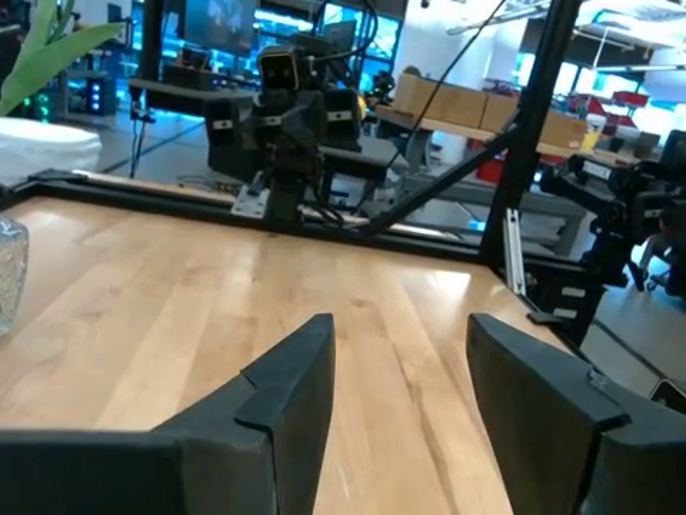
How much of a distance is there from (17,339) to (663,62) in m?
6.228

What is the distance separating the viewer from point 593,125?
2721mm

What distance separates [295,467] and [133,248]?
576 millimetres

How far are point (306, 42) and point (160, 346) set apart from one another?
42.4 cm

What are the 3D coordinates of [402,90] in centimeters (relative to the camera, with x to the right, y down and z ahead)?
(32.5, -90.6, 251.4)

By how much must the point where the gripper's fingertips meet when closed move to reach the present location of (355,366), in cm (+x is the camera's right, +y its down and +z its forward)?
(-0.2, 8.1, 32.0)

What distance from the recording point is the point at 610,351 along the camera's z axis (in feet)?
8.702

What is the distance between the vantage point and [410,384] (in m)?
0.421

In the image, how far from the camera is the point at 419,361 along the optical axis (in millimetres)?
462

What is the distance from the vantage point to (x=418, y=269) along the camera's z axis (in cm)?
71.4

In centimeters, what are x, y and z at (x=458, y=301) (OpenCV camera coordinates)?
(15.7, 5.9, 62.7)

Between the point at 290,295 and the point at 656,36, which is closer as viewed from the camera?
the point at 290,295

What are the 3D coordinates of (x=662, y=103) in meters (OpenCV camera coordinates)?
(3.507, -1.688, 4.922)

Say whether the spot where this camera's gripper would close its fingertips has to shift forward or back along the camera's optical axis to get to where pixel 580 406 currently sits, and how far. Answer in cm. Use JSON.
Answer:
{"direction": "back", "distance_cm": 4.7}

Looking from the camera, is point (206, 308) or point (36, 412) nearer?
point (36, 412)

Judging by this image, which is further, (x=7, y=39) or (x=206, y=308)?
(x=7, y=39)

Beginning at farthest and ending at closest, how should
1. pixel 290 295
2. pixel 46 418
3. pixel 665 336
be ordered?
1. pixel 665 336
2. pixel 290 295
3. pixel 46 418

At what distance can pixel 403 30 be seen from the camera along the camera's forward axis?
15.299ft

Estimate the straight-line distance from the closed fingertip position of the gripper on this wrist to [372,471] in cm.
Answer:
24.1

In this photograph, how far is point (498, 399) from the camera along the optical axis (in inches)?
3.43

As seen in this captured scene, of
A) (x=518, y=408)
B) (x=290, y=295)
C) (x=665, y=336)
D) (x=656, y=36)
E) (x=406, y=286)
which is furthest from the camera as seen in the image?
(x=656, y=36)

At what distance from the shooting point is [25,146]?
2031 millimetres

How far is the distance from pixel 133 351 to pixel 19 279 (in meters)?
0.104

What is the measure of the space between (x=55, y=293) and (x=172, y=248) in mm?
175

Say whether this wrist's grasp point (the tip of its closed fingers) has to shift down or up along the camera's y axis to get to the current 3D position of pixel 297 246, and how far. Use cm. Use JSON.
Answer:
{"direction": "up", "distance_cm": 3.6}

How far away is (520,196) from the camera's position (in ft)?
2.531

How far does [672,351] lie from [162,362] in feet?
10.928
